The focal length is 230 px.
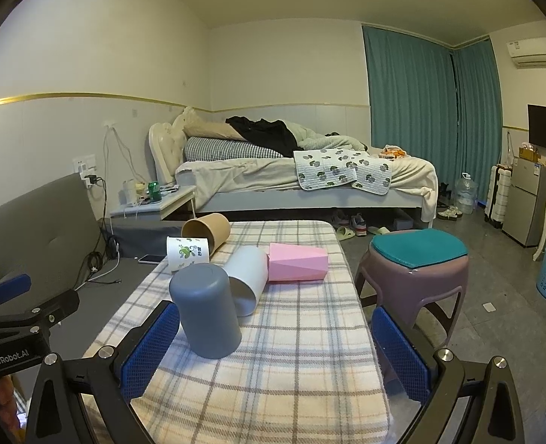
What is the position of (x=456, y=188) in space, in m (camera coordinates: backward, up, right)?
(-2.153, 0.453, 2.220)

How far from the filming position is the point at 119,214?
1109 millimetres

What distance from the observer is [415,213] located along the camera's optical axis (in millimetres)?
1689

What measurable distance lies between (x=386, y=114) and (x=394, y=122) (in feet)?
0.54

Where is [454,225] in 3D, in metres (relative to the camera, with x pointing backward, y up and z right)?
(-1.786, 0.002, 1.808)

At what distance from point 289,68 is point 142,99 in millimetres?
2013

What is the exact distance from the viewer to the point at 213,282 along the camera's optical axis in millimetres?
226

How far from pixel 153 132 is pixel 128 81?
0.45m

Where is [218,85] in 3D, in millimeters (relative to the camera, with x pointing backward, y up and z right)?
(-2686, 1858, -732)

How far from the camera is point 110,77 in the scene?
0.96 meters

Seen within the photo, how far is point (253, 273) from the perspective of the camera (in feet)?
1.03

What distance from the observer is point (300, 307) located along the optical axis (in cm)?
32.2

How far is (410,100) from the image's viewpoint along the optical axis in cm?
254.8

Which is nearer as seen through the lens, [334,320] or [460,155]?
[334,320]

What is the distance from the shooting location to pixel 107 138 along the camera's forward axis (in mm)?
1058

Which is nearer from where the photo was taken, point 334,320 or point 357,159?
point 334,320

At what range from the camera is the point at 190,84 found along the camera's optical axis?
2.11 m

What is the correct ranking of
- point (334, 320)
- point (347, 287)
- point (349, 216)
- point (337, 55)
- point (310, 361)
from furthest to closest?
point (337, 55) > point (349, 216) > point (347, 287) > point (334, 320) > point (310, 361)

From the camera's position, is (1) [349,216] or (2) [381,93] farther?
(2) [381,93]

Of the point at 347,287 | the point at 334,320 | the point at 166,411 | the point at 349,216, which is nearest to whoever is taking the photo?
the point at 166,411

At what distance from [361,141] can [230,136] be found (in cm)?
189.7

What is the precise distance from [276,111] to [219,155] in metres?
1.48

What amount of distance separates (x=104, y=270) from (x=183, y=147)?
1.30m
